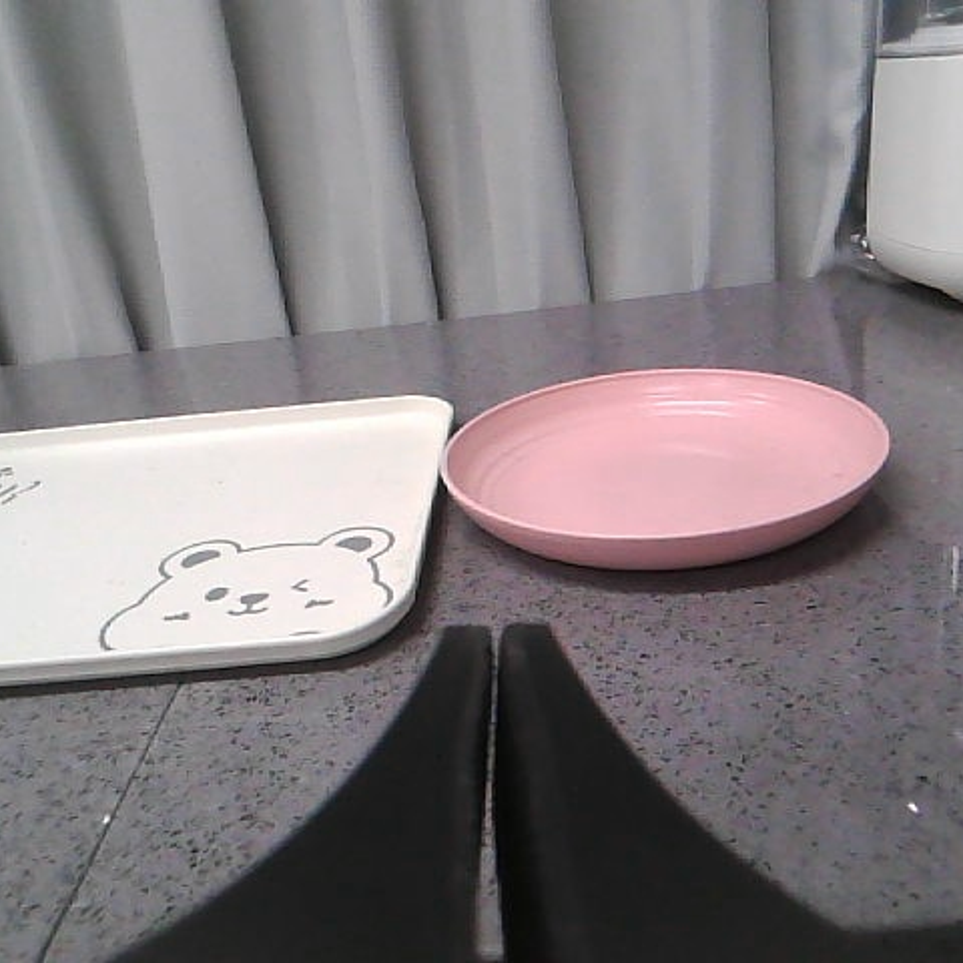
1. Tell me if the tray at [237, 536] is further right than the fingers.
No
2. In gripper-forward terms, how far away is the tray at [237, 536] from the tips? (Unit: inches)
12.6
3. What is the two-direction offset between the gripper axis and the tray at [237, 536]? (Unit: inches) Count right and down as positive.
-4.7, 5.2
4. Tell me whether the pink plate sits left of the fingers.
No
